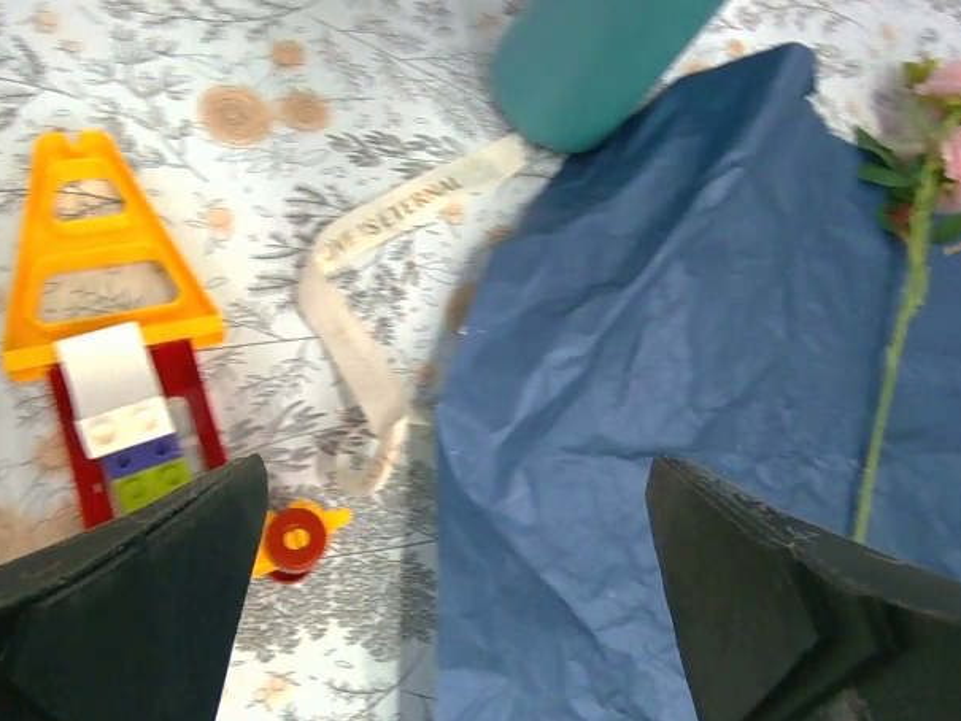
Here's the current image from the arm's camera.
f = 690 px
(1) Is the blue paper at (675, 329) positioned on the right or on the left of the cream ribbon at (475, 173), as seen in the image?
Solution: Right
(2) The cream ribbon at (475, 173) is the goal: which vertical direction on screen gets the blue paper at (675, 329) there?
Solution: Up
